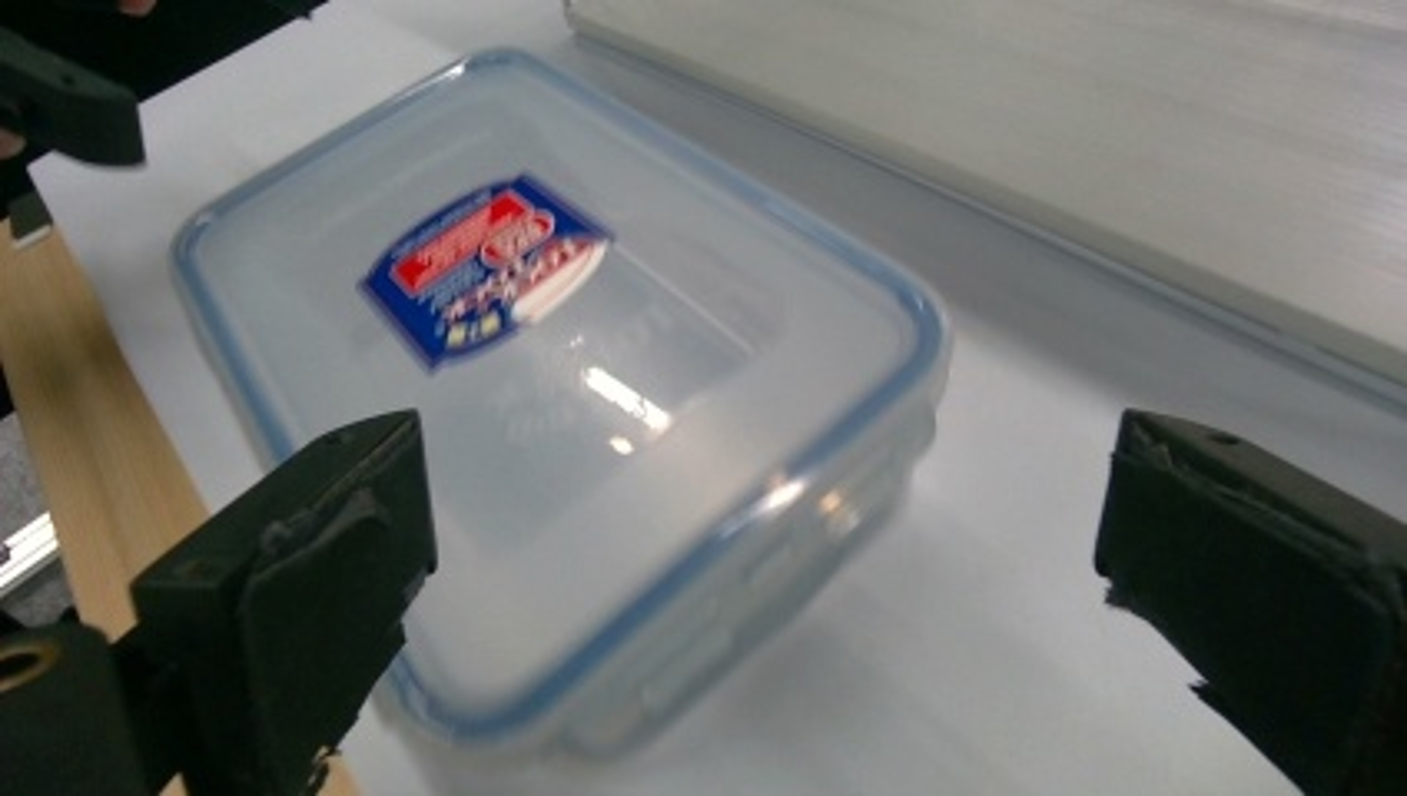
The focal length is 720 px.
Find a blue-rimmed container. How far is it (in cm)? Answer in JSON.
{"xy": [499, 266], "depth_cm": 16.7}
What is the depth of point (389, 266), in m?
0.174
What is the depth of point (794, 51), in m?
0.297
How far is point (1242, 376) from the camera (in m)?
0.193
